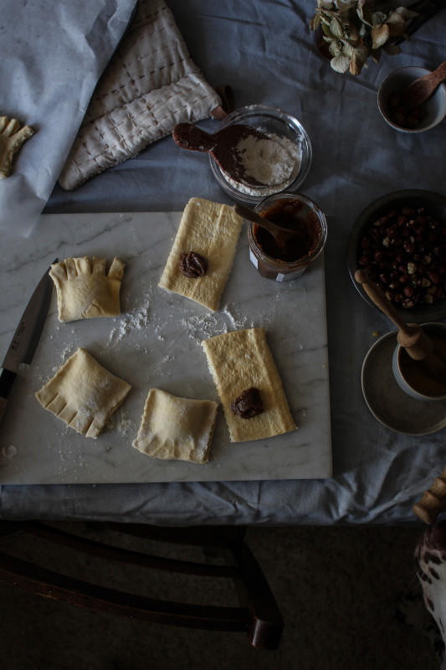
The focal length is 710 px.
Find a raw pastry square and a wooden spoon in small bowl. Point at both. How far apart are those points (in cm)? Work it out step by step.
Raw pastry square: at (209, 244), depth ~ 80.2 cm
Wooden spoon in small bowl: at (219, 146), depth ~ 79.7 cm
Gap in the image plane ~ 11.1 cm
Depth gap = 80.2 - 79.7 = 0.5 cm
Straight-line distance = sqrt(gap in the image plane**2 + depth gap**2) = sqrt(11.1**2 + 0.5**2) = 11.1 cm
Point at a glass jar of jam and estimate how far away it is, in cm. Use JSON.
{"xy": [296, 246], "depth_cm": 76.8}
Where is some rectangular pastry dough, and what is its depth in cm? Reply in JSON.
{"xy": [243, 374], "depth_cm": 78.3}
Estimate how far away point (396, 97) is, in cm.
81.4
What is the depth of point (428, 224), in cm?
78.3
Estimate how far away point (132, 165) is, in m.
0.828
